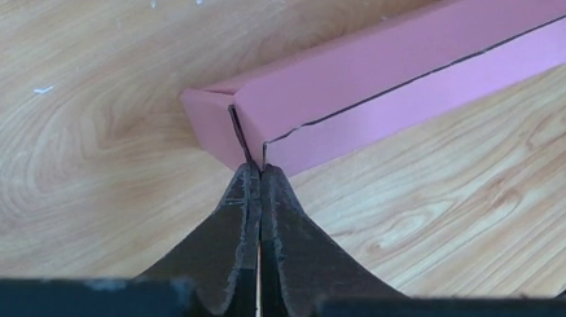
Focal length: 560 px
Query: Is the pink paper box at pixel (333, 98) positioned less than 5 centimetres from the arm's fingertips? Write 1 for yes and 0 for no.
Result: 1
